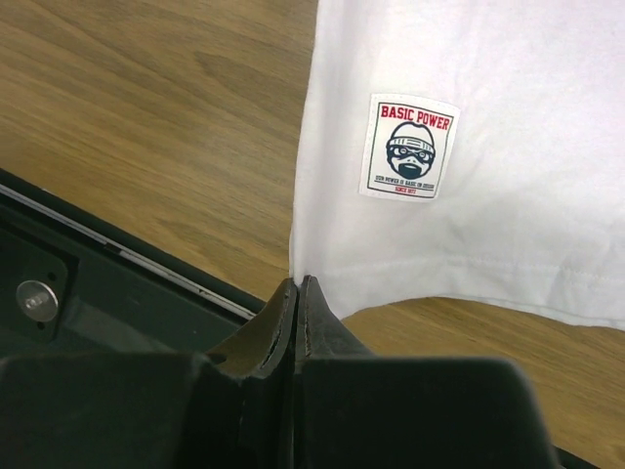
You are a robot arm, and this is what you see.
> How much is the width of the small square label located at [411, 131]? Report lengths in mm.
~38 mm.
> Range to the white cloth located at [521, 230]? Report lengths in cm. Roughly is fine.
~18 cm.
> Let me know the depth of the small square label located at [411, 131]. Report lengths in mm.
~169 mm.
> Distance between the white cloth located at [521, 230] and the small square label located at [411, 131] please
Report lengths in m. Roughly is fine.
~0.07 m.
